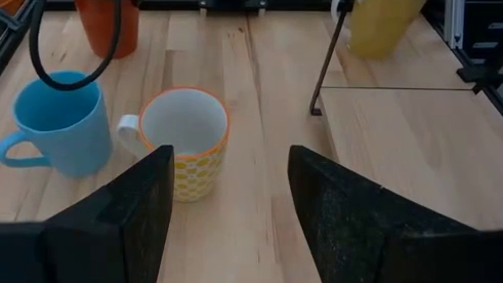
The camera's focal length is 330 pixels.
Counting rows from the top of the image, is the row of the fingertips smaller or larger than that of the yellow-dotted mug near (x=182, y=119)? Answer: The row number is larger for the fingertips.
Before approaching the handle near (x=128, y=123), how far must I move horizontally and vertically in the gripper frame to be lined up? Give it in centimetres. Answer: To line the gripper up with the handle near (x=128, y=123) in its own frame, it should move 8.8 centimetres left and 7.1 centimetres down.
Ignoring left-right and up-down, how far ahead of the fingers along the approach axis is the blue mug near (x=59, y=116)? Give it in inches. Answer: Close to 10.2 inches.
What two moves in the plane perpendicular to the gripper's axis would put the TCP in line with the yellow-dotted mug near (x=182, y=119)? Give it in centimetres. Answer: Go 3.6 centimetres left and 7.2 centimetres down.
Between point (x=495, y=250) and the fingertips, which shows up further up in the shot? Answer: In the shot, the fingertips appear further up.
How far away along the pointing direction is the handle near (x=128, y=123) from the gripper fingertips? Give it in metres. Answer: Around 0.201 metres to go.
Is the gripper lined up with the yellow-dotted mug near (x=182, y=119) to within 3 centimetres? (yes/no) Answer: no
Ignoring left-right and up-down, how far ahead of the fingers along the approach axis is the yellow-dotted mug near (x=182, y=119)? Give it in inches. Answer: About 8.5 inches along the axis.
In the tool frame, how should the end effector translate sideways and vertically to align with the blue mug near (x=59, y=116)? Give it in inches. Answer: Move the gripper 7.2 inches left and 3.4 inches down.
